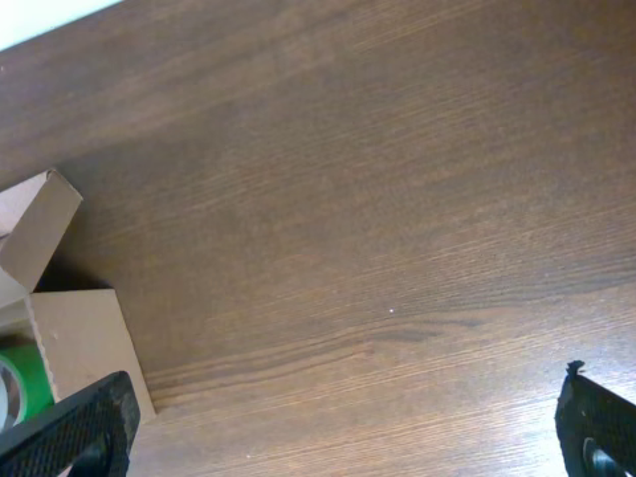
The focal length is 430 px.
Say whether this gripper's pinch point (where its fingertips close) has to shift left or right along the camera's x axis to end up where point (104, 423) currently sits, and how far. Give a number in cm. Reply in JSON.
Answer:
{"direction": "left", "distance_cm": 4.8}

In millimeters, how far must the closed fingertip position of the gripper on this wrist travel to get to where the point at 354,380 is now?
310

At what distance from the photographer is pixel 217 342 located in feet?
1.379

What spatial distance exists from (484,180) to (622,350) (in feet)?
0.603

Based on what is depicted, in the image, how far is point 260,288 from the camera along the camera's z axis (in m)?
0.415

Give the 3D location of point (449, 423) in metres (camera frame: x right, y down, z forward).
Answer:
(0.116, 0.162, 0.368)

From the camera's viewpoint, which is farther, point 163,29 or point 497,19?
point 163,29

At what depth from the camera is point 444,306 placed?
376 millimetres

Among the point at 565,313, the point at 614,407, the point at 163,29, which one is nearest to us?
the point at 614,407

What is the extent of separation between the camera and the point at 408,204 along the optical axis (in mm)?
390

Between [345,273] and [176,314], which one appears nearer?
[345,273]

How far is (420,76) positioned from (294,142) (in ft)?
0.441

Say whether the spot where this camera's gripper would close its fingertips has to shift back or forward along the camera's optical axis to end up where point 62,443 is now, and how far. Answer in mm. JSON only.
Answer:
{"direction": "back", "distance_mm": 20}

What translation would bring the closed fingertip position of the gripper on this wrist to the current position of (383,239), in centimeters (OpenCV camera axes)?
(5.4, -3.4, 29.8)

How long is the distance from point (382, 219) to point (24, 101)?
16.36 inches

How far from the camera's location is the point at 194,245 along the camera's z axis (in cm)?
43.4

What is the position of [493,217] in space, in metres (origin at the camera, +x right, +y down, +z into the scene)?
(0.157, -0.018, 0.373)

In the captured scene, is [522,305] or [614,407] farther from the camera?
[522,305]

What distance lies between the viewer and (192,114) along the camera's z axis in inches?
17.54

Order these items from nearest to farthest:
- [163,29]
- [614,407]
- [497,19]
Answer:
[614,407] < [497,19] < [163,29]

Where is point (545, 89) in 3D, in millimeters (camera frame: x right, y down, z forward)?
(205, -135, 371)

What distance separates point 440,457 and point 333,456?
0.095m

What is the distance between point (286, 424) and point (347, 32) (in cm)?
37.8

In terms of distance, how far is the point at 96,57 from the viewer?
0.476 metres

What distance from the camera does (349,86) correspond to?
0.412 m

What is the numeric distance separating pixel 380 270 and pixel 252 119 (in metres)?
0.195

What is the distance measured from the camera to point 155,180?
44.9 cm
